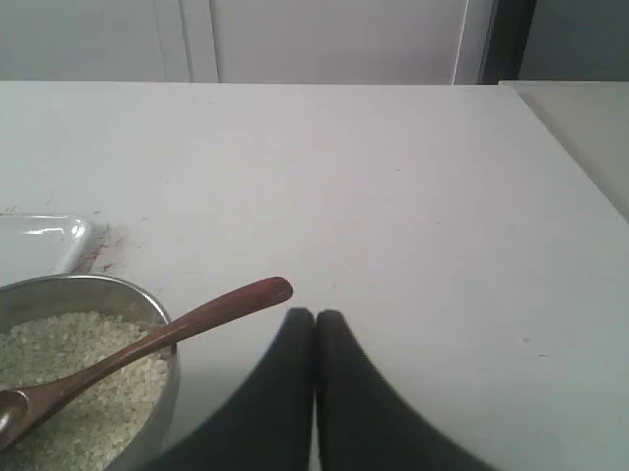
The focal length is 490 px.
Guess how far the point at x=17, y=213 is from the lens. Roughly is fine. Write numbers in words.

Forty-seven centimetres

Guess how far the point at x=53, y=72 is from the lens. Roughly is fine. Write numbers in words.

One hundred thirteen centimetres

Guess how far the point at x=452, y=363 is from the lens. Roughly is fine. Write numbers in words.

Thirty-three centimetres

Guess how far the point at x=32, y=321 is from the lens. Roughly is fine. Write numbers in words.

Twenty-nine centimetres

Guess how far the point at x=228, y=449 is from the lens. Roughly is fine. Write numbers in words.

Six centimetres

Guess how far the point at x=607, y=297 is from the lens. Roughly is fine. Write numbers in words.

Thirty-nine centimetres

